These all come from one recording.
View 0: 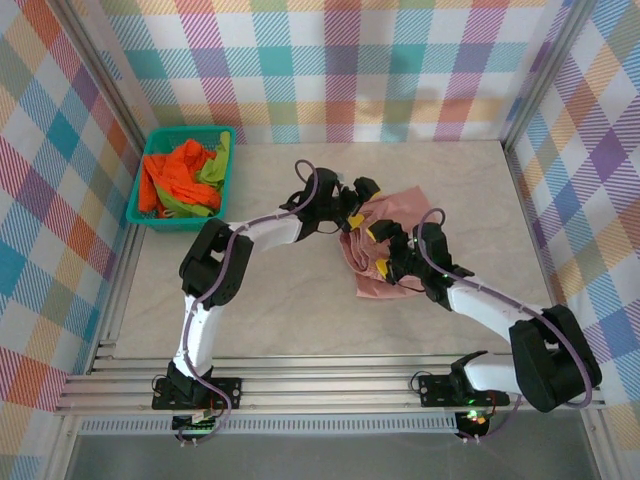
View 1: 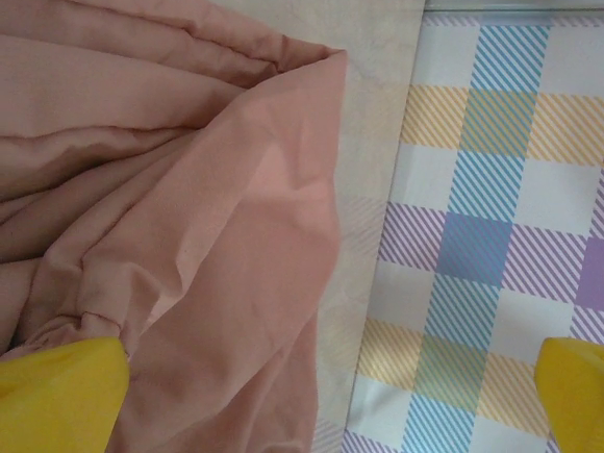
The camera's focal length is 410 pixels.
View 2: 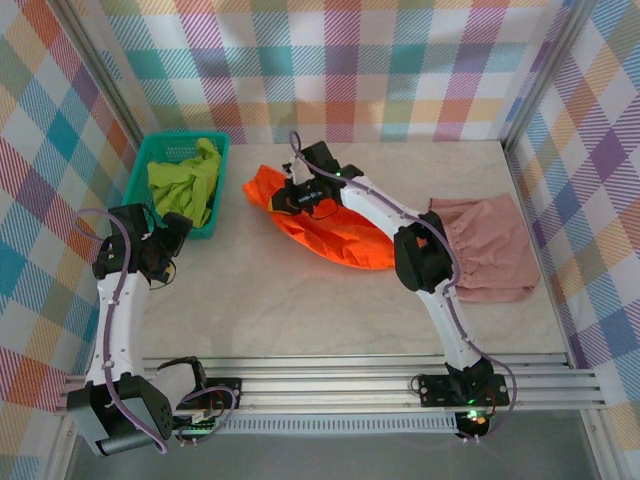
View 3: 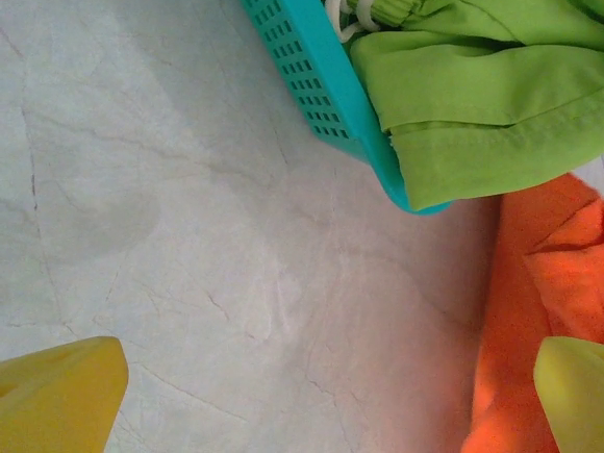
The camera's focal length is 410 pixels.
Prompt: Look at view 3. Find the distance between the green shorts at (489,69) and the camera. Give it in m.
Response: 0.17

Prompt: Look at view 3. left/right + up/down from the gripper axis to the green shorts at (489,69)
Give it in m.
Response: 0.07 right / 0.05 up

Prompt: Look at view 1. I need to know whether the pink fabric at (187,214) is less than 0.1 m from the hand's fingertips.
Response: yep

